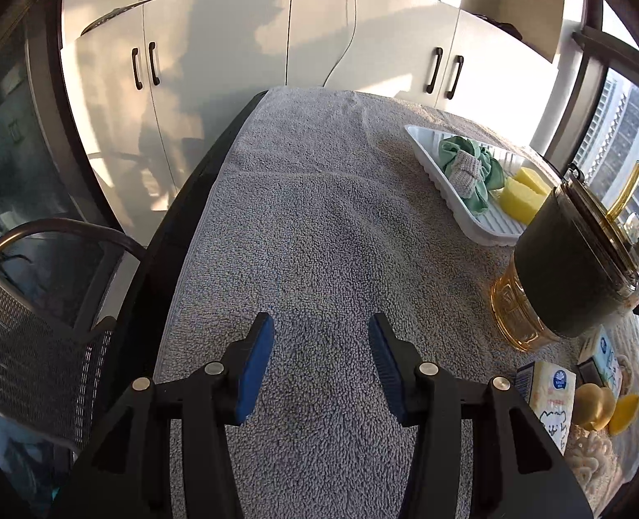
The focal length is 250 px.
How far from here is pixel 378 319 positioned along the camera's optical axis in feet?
0.356

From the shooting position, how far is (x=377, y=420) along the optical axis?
110 mm

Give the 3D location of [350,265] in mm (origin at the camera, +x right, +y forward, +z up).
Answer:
(21, 170, -4)

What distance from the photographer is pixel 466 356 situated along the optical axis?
13.4 centimetres

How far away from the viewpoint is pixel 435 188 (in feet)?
0.801

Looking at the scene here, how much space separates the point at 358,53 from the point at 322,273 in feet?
1.824

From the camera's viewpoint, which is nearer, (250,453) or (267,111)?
(250,453)

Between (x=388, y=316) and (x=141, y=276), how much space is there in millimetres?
172

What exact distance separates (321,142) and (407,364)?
264mm

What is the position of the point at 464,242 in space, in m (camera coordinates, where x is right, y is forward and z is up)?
(0.126, 0.195, 0.014)

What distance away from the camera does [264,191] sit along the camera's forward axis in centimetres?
20.4

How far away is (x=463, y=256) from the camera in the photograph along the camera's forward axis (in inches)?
7.26

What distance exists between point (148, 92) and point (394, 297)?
0.773 metres

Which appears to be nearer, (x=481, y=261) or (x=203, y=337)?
(x=203, y=337)

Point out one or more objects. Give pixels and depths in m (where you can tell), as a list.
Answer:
- grey towel (314, 223): 0.192 m
- small grey knitted cloth (466, 173): 0.207 m
- white ribbed tray (493, 228)
- mesh chair (37, 342)

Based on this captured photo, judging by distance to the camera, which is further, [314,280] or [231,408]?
[314,280]

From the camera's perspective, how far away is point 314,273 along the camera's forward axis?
6.45 inches

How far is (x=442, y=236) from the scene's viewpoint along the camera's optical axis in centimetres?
19.4
